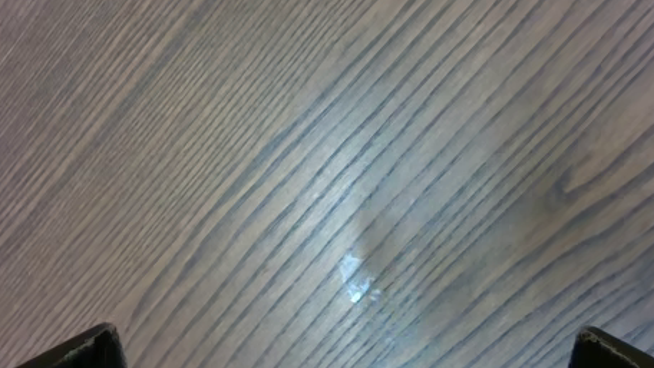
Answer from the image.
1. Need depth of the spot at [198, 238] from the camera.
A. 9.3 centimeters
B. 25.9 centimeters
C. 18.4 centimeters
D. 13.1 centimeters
B
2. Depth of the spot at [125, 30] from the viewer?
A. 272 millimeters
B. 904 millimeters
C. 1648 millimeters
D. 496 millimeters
A
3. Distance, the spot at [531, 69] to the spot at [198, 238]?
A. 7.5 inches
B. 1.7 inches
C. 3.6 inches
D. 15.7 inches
A
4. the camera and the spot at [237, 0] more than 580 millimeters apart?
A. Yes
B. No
B
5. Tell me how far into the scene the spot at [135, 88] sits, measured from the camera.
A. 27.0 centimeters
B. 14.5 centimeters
A
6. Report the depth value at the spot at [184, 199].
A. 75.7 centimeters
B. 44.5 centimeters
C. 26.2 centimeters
C
